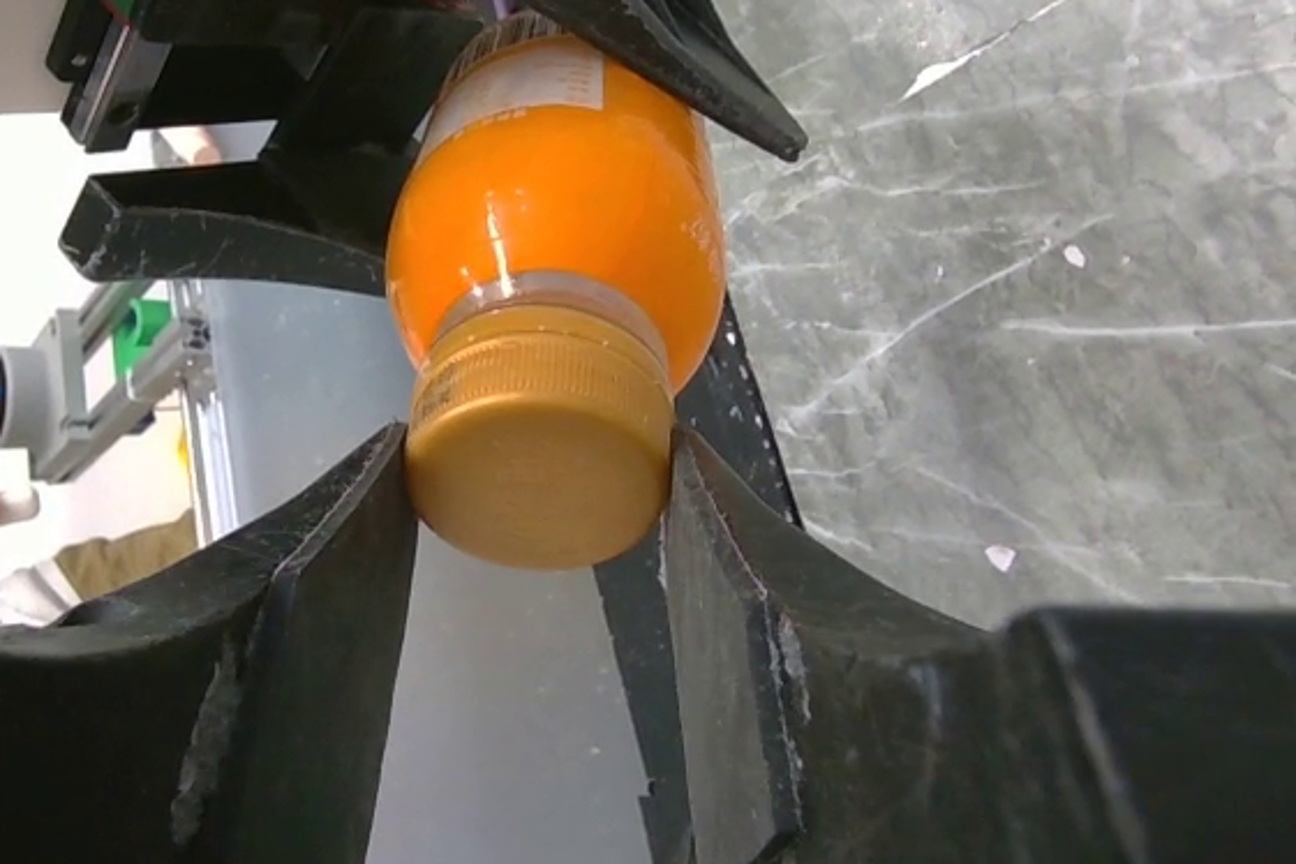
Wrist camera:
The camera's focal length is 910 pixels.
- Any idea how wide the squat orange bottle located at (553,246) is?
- 60 mm
